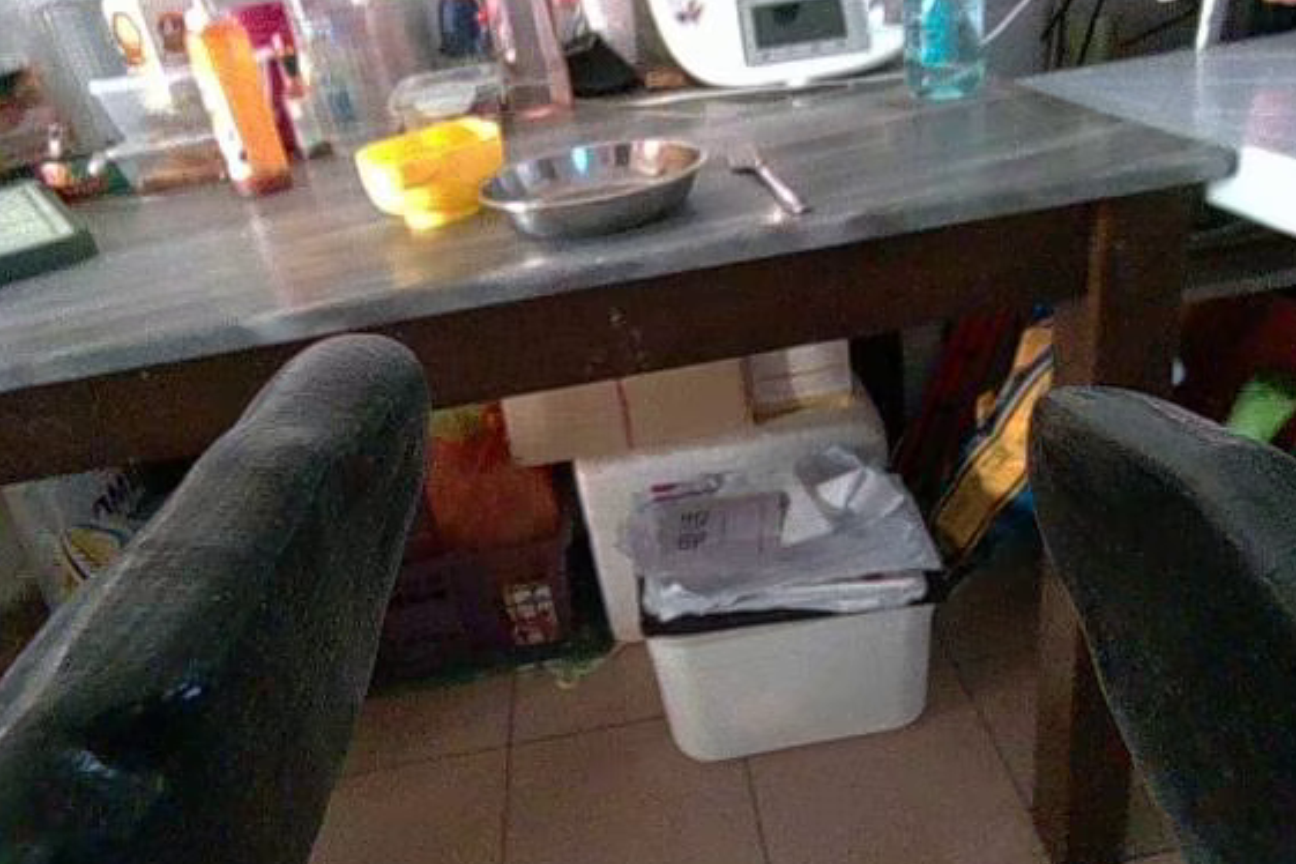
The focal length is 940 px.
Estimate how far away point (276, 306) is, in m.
0.585
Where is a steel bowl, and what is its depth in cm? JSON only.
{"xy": [613, 172], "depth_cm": 71.1}
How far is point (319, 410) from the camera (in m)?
0.083
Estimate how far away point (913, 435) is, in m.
1.274
